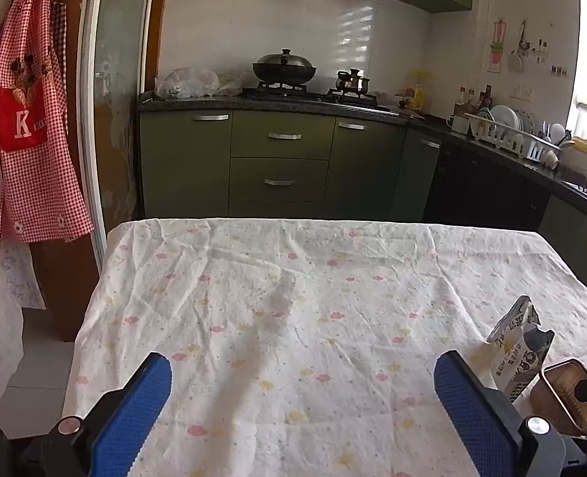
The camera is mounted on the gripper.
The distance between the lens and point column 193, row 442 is 14.7 cm.
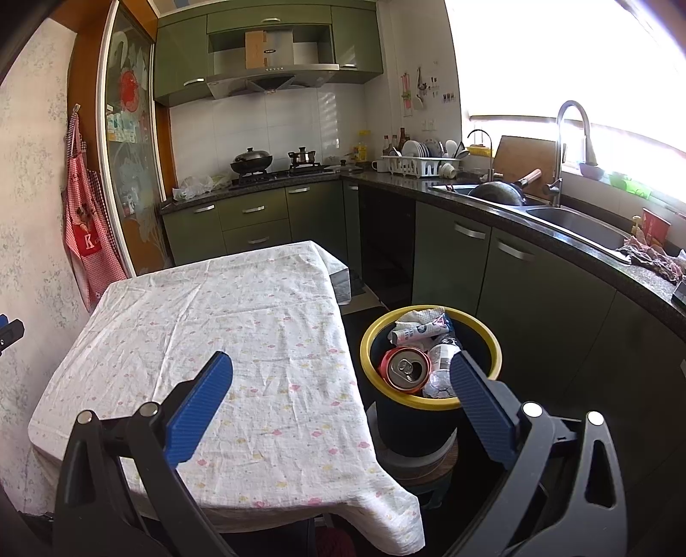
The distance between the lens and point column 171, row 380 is 29.8 cm.
